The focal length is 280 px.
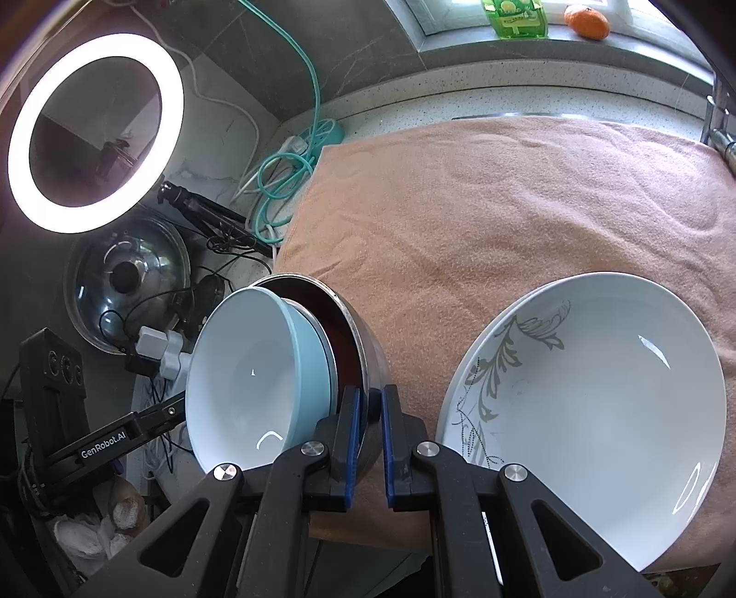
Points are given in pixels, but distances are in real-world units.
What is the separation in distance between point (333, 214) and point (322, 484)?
11.71 inches

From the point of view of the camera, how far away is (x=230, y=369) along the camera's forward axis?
16.4 centimetres

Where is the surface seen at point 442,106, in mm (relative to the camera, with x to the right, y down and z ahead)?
(117, -341, 349)

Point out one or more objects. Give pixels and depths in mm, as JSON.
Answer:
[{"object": "shiny metal pot", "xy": [364, 364], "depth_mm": 124}]

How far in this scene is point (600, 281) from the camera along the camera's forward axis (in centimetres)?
11.5

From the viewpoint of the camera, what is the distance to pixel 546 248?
183 mm

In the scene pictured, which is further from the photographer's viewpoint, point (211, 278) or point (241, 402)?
point (211, 278)

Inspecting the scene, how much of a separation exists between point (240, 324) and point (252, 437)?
6.8cm

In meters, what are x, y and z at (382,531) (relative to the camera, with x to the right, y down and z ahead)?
(0.010, 0.170, 0.182)

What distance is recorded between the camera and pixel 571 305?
5.11 inches

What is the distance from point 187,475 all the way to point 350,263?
1.503 ft

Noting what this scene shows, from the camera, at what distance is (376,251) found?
26.3cm

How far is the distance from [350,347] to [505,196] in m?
0.19

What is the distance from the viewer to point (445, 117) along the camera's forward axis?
0.34 m

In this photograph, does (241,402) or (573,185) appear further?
(573,185)

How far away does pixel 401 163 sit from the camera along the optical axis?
0.950 ft

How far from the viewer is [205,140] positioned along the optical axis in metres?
0.39

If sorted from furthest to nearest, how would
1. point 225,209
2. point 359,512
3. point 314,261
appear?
point 225,209
point 314,261
point 359,512
